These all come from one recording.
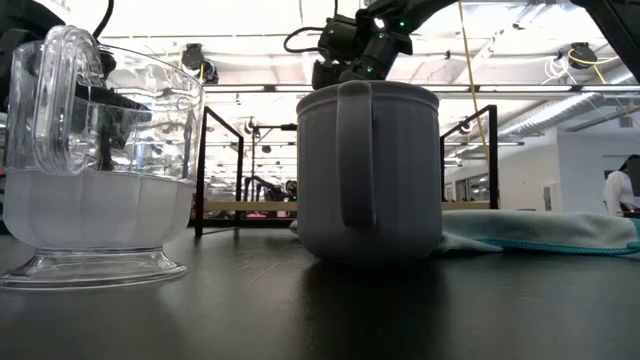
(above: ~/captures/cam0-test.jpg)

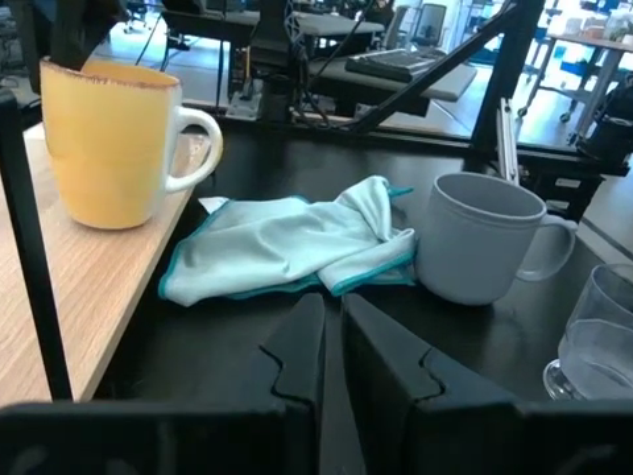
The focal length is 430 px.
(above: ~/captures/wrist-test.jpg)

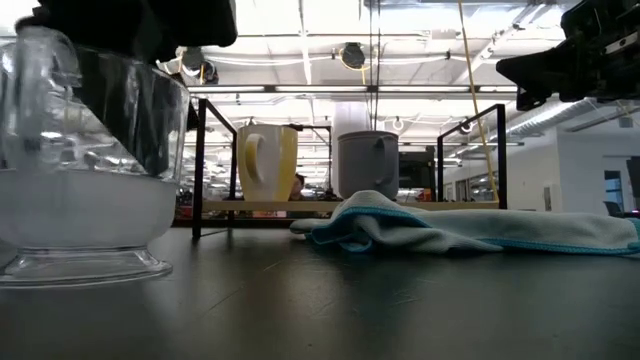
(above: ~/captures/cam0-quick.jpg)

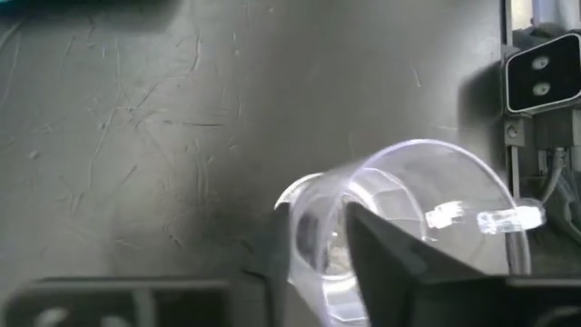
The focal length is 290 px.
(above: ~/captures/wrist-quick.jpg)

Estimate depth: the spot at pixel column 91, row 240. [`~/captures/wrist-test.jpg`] Approx. 0.298 m
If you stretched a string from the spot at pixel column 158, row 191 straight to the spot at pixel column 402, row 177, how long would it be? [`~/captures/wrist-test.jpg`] Approx. 0.401 m
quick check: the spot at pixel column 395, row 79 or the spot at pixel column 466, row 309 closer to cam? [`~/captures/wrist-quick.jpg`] The spot at pixel column 466, row 309
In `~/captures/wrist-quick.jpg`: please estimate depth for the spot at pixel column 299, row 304 Approx. 0.159 m
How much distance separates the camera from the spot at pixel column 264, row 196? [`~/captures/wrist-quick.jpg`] Approx. 0.160 m
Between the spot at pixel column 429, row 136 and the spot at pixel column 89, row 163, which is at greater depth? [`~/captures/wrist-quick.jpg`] The spot at pixel column 429, row 136
